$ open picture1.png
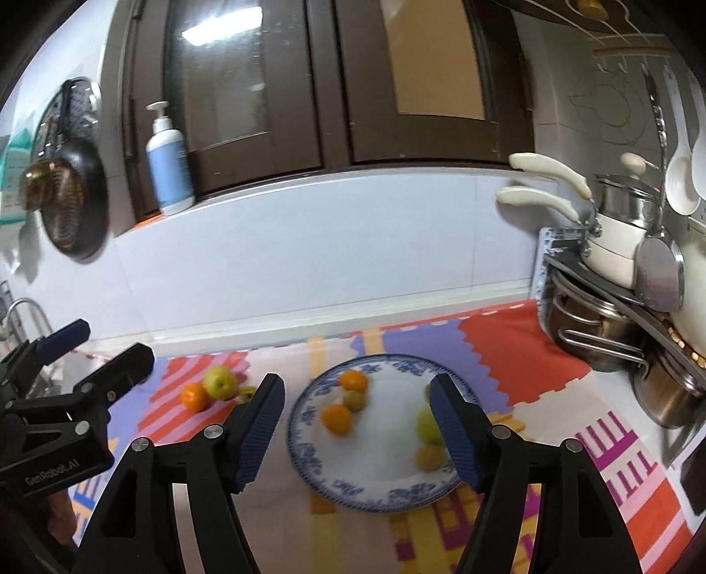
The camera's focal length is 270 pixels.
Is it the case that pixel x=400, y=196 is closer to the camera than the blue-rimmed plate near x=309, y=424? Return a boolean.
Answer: false
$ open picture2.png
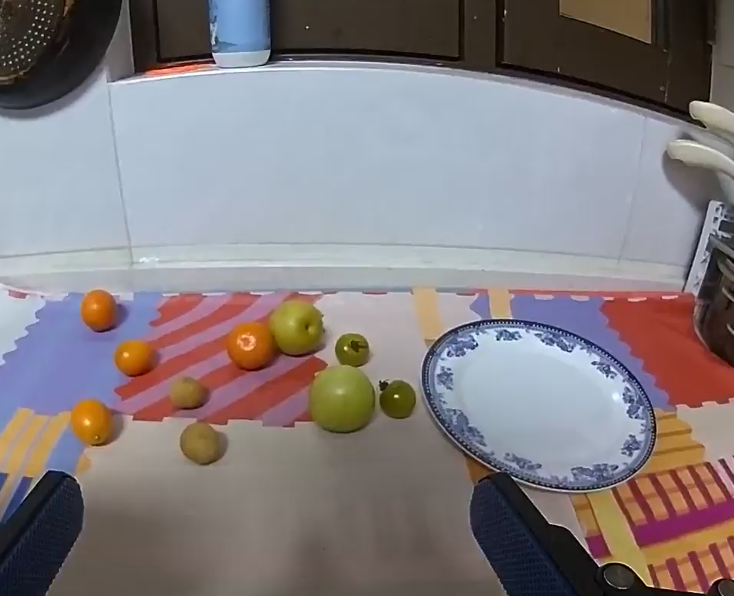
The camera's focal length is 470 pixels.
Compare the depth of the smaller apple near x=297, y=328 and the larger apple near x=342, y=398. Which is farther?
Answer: the smaller apple
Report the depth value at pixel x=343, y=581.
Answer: 0.231 m
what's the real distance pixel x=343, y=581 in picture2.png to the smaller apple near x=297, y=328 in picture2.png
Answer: 0.219 m
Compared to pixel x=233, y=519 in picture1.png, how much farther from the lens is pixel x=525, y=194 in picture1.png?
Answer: 0.262 m
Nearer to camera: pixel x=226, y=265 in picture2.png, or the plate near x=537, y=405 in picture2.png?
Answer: the plate near x=537, y=405 in picture2.png
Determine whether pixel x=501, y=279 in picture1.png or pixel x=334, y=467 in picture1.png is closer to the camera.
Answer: pixel x=334, y=467 in picture1.png
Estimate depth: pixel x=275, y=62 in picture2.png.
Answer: 0.436 m
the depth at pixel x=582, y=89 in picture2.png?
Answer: 0.494 m
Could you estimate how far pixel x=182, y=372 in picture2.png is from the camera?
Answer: 0.383 m
